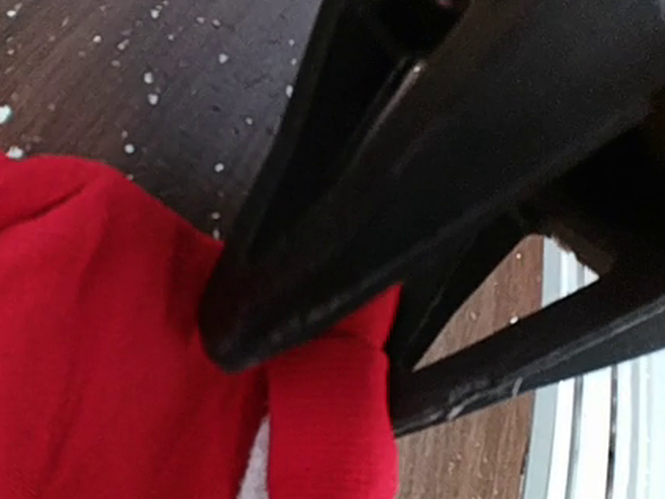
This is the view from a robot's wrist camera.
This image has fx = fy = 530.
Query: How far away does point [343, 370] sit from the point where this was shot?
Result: Close to 3.5 inches.
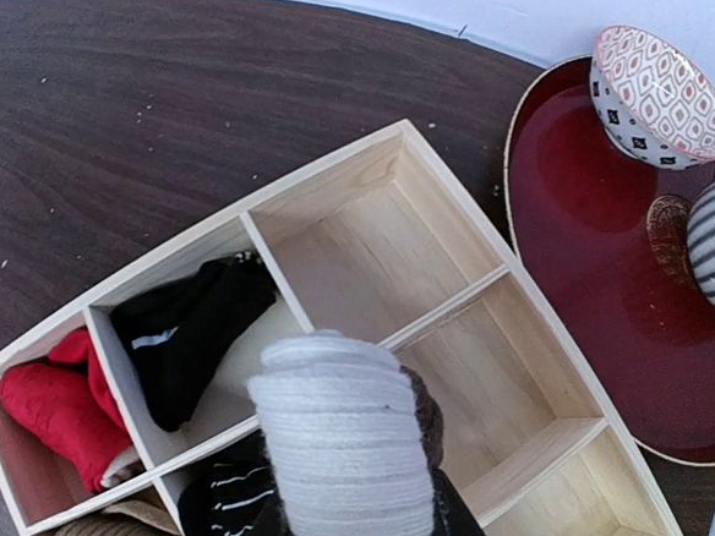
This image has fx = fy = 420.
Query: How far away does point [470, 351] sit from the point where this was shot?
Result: Close to 8.1 inches.
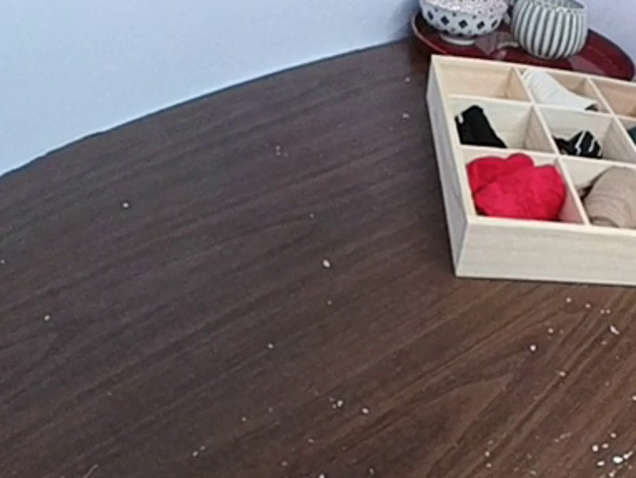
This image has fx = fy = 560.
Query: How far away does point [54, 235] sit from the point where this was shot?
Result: Close to 16.5 inches.
